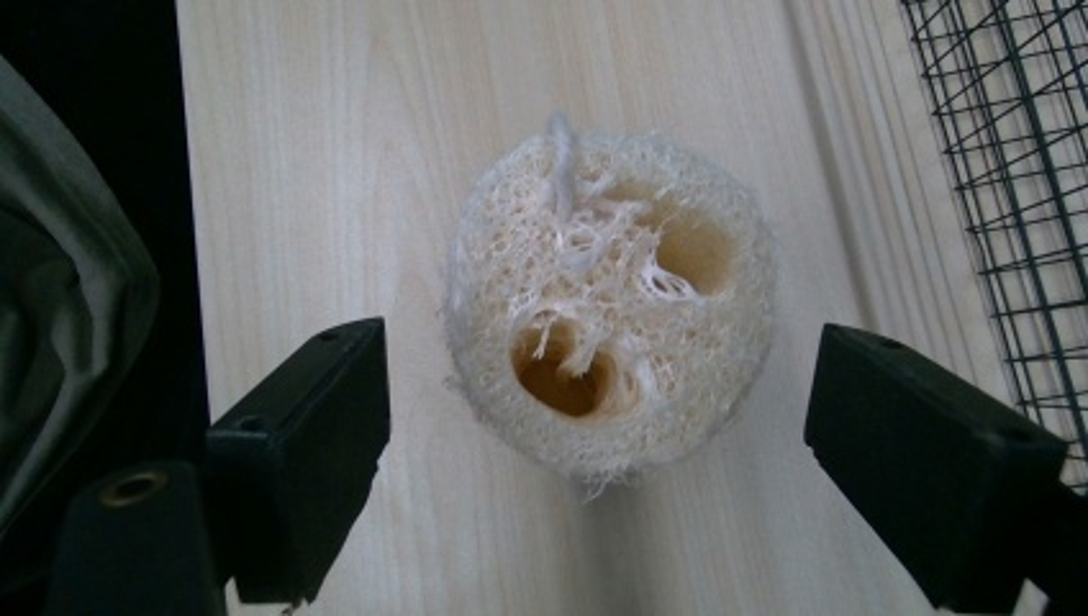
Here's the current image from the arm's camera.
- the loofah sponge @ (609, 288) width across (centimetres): 5.8
